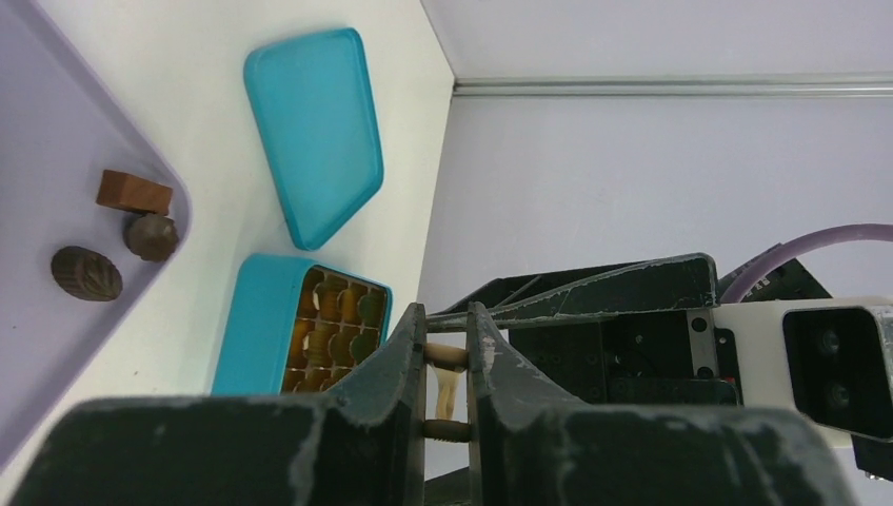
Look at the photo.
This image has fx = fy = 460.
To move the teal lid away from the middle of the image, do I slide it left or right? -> Left.
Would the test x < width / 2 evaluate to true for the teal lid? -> Yes.
